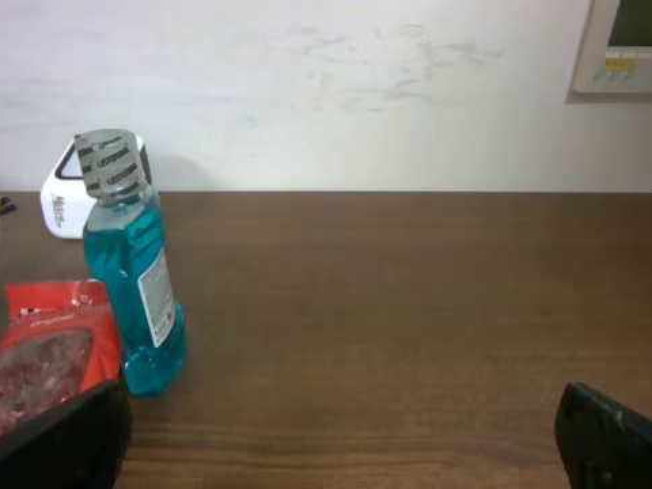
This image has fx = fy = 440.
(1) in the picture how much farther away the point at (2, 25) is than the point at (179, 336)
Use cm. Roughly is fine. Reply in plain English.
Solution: The point at (2, 25) sits deeper in the scene than the point at (179, 336), by 21 cm.
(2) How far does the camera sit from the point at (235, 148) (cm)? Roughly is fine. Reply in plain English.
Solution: The point at (235, 148) has a depth from the camera of 61 cm.
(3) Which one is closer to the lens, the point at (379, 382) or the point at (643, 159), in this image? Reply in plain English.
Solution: From the camera's viewpoint, the closer of the point at (379, 382) and the point at (643, 159) is the point at (379, 382).
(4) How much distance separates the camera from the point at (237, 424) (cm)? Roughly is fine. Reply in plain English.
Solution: The camera sees the point at (237, 424) at a depth of 29 cm.
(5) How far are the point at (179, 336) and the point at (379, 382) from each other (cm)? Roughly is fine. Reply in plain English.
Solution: The Euclidean distance from the point at (179, 336) to the point at (379, 382) measures 15 cm.
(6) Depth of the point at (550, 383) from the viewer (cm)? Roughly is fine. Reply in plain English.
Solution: Looking through the camera, the point at (550, 383) is about 32 cm away.
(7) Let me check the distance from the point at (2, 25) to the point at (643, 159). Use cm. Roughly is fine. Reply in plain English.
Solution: The estimated distance from the point at (643, 159) to the point at (2, 25) is 86 cm.
